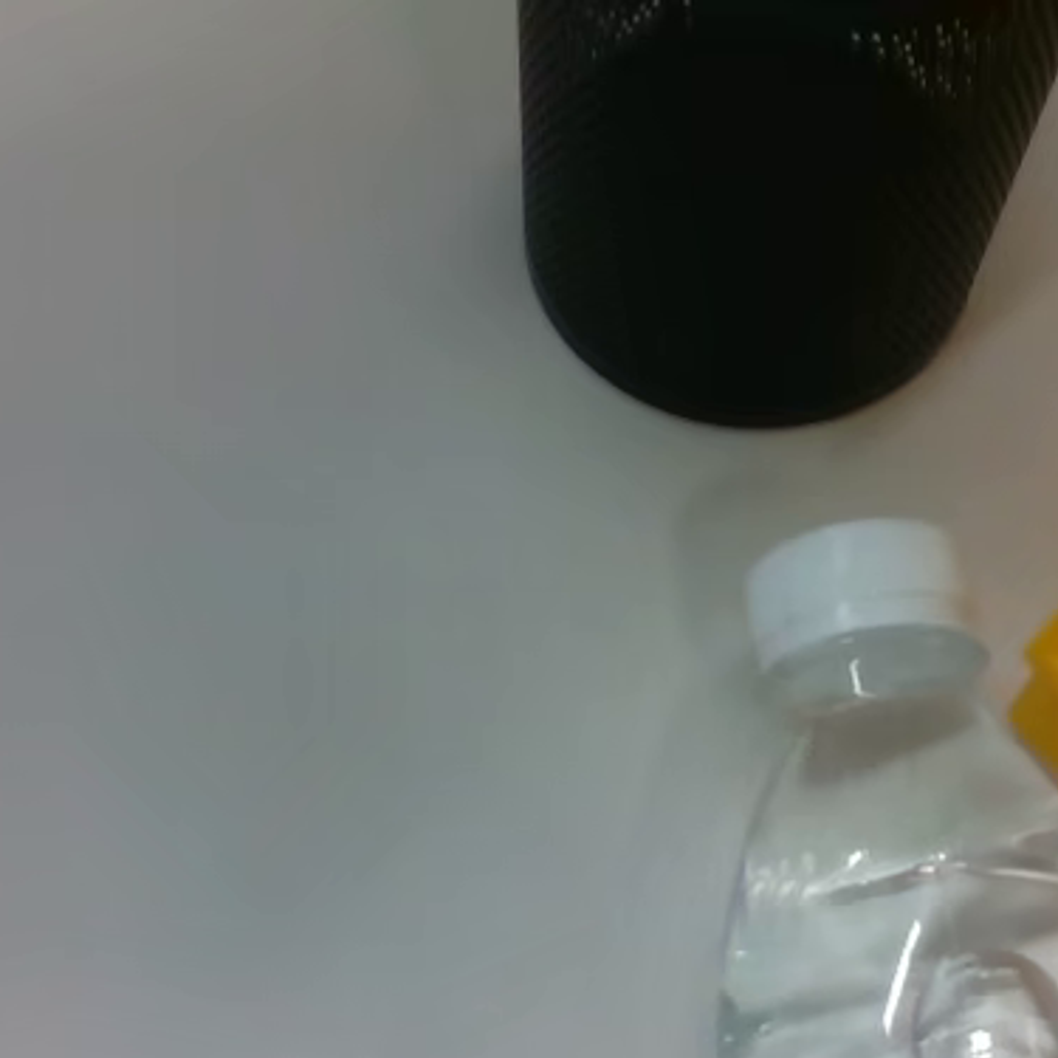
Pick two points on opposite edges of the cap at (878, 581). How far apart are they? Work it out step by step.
Actual size ≈ 3.0 cm
Edge pixels: (749, 605), (958, 567)
Apparent size = sqrt((958 - 749)^2 + (605 - 567)^2) = 212 px
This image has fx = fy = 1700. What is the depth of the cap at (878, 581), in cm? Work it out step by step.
Distance from the camera = focal length * actual size / apparent size = 1700 * 3.0 / 212 = 24.1 cm
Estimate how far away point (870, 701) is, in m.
0.24
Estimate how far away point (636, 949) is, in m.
0.26
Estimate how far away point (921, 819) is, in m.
0.23
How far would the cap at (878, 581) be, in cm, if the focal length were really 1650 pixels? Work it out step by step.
Distance from the camera = focal length * actual size / apparent size = 1650 * 3.0 / 212 = 23.3 cm
